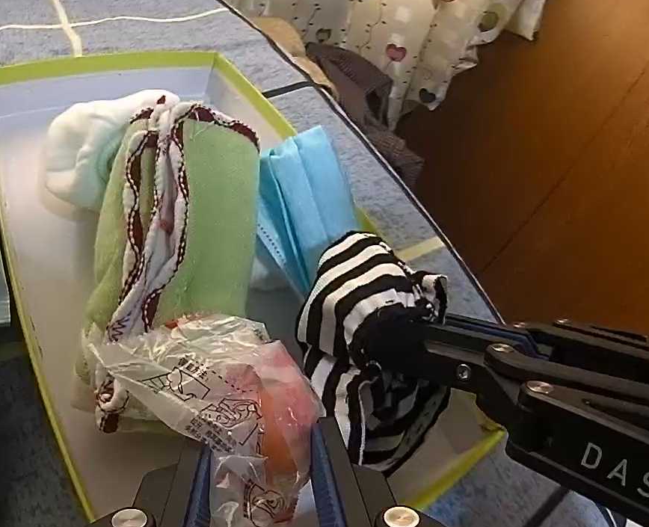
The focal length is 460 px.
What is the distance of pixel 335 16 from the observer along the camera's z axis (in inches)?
31.71

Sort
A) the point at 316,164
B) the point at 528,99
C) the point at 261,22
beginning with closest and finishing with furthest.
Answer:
the point at 316,164 < the point at 261,22 < the point at 528,99

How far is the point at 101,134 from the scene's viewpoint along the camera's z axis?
156mm

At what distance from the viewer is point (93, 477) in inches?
4.91

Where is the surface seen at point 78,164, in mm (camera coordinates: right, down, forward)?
(-94, -41, 158)

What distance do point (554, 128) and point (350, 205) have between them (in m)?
0.803

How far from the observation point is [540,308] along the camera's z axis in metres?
0.913

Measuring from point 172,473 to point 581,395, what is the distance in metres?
0.095

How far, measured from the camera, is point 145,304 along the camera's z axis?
4.98 inches

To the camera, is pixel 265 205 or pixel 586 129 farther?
pixel 586 129

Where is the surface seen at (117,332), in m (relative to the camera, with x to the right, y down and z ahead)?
(-0.059, 0.019, 0.121)

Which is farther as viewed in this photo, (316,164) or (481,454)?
(316,164)

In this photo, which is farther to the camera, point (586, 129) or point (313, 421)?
point (586, 129)

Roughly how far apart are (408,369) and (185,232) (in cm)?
8.3

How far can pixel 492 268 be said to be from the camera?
997 millimetres

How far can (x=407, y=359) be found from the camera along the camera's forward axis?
143 mm

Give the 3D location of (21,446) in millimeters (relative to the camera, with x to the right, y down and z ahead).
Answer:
(-101, 60, 121)

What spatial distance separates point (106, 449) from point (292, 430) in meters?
0.071

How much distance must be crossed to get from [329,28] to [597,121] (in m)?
0.541

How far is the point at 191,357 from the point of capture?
113 mm

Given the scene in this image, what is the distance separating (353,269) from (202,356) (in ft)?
0.203

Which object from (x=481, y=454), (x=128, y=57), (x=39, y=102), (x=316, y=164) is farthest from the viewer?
(x=128, y=57)

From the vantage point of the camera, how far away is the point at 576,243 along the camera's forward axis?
826mm
